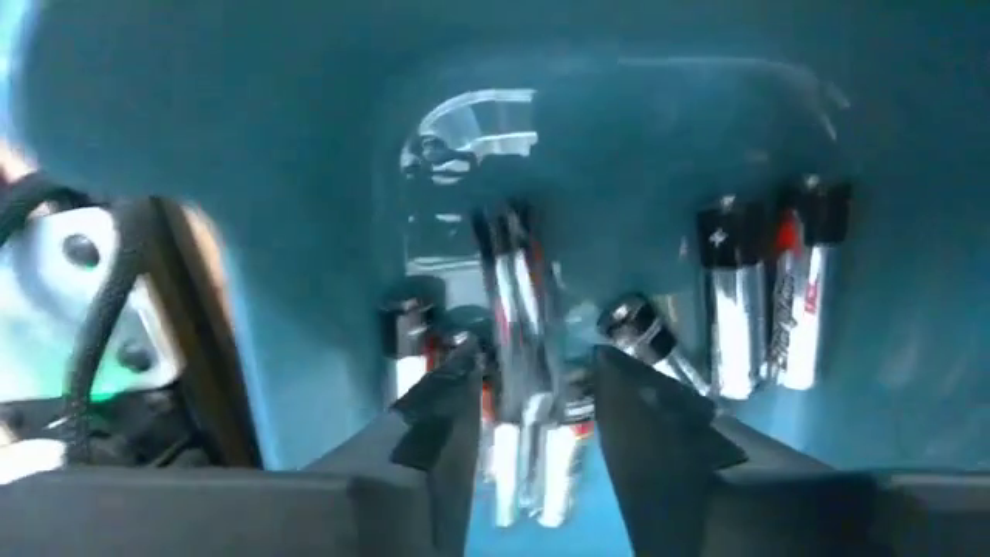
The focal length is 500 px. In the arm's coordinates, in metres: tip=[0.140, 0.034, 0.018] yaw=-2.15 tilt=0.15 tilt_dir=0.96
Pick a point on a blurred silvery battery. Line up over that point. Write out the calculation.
Blurred silvery battery: pixel (526, 393)
Spot straight below the gripper: (549, 334)
Offset right in the image: about -0.006 m
Offset up in the image: about -0.017 m
Image right, in the arm's axes = (cos(yaw), sin(yaw)) = (cos(-2.15), sin(-2.15)) = (-0.547, -0.837)
Image up, in the arm's axes = (-sin(yaw), cos(yaw)) = (0.837, -0.547)
Move = offset right * image right + offset up * image up = -0.006 * (-0.547, -0.837) + (-0.017) * (0.837, -0.547) = (-0.011, 0.014) m
Target = tip + move = (0.140, 0.034) + (-0.011, 0.014) = (0.129, 0.048) m
Length of the move = sqrt((-0.011)^2 + 0.014^2) = 0.018 m
Lined up before the move (within 0.02 m)? 0.018 < 0.02, so yes
